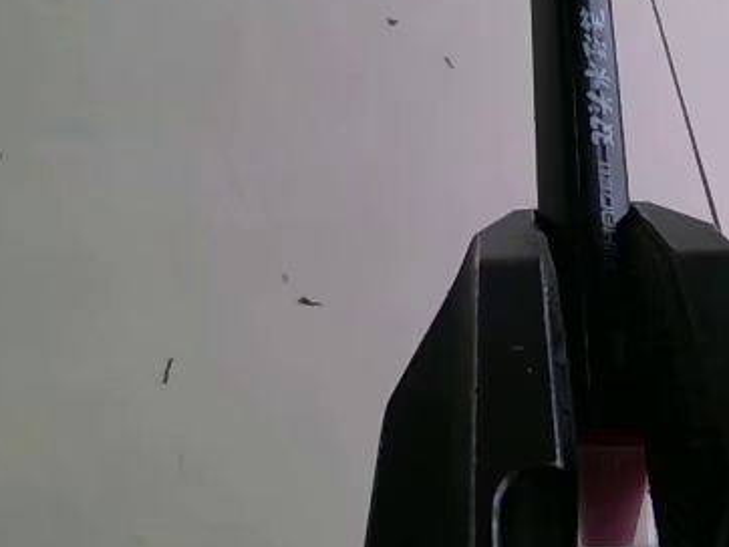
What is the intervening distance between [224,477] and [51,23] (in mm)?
96

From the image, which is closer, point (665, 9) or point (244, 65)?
point (244, 65)

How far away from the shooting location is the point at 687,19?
26.3cm

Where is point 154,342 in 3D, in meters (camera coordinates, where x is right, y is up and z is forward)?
(-0.040, -0.013, 0.160)

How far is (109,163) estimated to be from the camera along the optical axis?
162 mm

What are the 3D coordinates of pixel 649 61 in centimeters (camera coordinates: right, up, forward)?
(9.4, 7.0, 24.8)

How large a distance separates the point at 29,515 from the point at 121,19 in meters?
0.10

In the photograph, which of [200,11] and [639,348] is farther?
[200,11]

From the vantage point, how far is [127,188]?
16.3 cm

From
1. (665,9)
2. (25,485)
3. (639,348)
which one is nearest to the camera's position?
(639,348)

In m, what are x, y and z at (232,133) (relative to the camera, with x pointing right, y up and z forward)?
(-0.028, 0.030, 0.175)

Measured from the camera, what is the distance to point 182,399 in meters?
0.16

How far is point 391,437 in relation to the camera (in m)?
0.07

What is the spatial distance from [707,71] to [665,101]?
0.03m

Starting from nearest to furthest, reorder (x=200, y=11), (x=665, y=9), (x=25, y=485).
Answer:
(x=25, y=485)
(x=200, y=11)
(x=665, y=9)

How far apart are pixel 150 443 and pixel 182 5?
92 mm

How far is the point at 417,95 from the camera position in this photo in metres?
0.20

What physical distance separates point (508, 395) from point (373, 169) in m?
0.13

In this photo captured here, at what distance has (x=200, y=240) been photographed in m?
0.17

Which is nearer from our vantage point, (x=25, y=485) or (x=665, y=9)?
(x=25, y=485)

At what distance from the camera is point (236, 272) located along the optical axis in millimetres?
170

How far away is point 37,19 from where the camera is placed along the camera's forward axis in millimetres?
161
